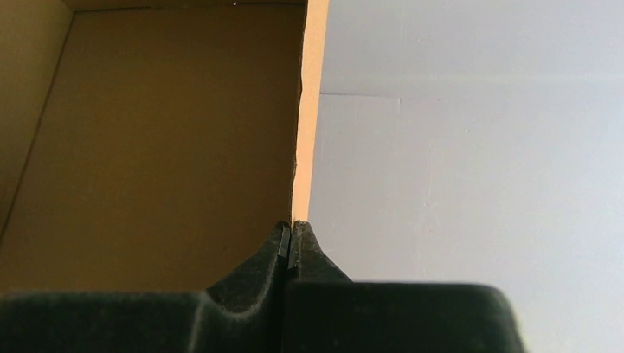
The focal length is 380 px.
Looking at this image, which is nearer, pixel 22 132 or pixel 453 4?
pixel 22 132

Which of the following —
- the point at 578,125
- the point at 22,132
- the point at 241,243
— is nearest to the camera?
the point at 241,243

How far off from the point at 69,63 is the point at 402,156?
0.456 metres

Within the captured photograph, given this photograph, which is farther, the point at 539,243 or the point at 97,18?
the point at 539,243

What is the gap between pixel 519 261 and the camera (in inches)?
21.74

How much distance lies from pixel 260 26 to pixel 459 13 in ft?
1.466

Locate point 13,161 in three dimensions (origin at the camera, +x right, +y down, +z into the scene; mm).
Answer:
(-177, -9, 220)

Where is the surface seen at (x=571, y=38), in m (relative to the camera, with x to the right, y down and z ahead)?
(0.375, -0.199, 0.542)

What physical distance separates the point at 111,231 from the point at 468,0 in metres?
0.579

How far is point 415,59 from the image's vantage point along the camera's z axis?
0.583m

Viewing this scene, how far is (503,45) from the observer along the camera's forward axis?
0.558m

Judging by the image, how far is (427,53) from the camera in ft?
1.900

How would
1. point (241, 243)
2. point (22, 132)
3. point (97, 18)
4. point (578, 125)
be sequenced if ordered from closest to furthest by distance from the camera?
point (241, 243) < point (22, 132) < point (97, 18) < point (578, 125)

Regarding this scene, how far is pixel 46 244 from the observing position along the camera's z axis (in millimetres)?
214

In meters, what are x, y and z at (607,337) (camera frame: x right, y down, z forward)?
(0.424, 0.232, 0.529)

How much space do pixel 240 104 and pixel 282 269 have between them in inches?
5.92

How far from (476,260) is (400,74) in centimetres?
30.8

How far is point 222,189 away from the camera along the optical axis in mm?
213

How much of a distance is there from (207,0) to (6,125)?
0.139 meters

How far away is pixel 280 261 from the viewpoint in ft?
0.327

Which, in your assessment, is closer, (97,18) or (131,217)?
(131,217)

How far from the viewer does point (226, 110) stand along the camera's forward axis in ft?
0.739

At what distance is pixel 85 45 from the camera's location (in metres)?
0.248
